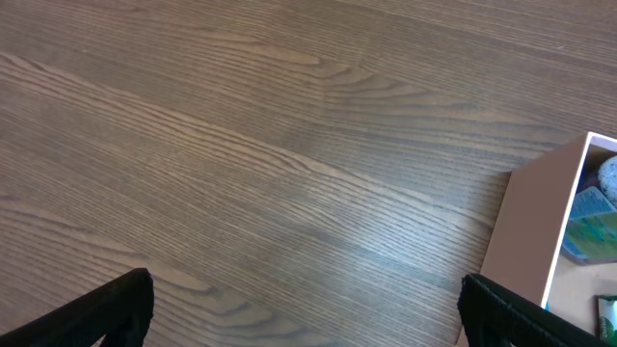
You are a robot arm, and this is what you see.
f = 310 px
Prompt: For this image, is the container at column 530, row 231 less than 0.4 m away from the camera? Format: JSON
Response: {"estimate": true}

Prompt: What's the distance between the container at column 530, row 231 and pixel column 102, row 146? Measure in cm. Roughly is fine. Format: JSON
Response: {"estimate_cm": 45}

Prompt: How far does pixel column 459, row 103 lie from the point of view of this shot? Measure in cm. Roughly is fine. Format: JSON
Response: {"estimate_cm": 35}

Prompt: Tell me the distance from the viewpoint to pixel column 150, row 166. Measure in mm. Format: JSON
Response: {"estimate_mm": 357}

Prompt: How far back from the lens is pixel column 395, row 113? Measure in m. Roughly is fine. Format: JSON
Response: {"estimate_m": 0.35}

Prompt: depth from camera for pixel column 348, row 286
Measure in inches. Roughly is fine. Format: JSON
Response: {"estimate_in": 12}

